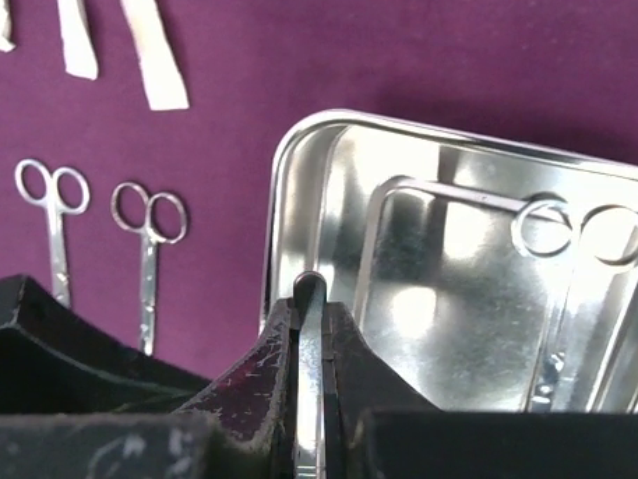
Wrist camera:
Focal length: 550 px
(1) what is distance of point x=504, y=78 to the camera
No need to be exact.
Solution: Around 9 in.
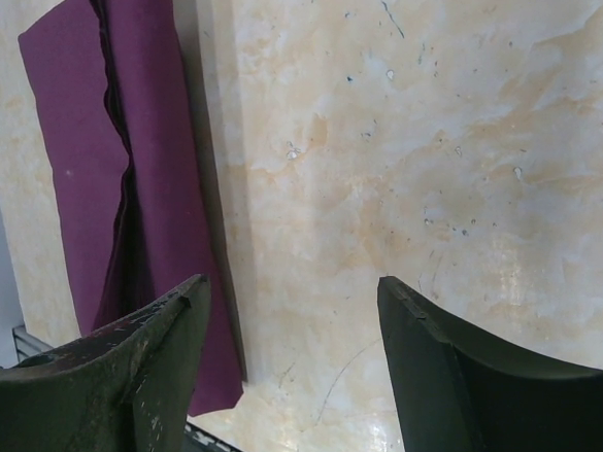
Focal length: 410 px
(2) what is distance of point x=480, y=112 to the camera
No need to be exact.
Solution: Around 8 in.
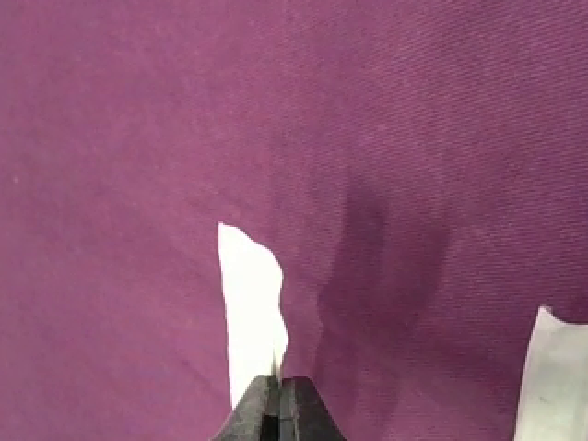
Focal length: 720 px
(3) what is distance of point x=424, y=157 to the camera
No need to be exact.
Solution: Around 5 in.
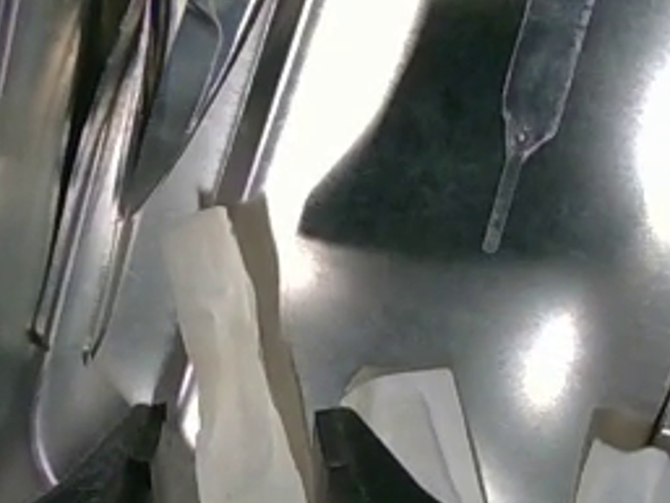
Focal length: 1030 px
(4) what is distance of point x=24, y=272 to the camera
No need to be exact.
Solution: Around 7 in.
